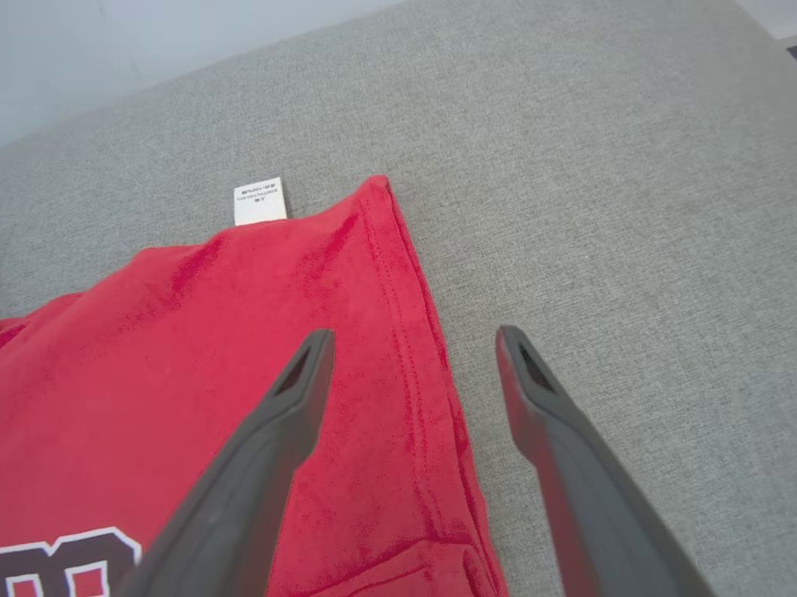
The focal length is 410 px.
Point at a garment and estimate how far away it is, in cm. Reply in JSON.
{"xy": [149, 373], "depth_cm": 19.0}
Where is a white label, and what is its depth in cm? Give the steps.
Position in the image: (260, 201)
Edges: (233, 206), (284, 197)
Size in the image = √((284 - 233)² + (206 - 197)²) = 52 px
True size ≈ 2.8 cm
Depth = focal length · true size / size in the image = 410 · 2.8 / 52 = 22.1 cm
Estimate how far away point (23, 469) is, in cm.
18.1
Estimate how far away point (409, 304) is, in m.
0.18
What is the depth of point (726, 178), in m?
0.20
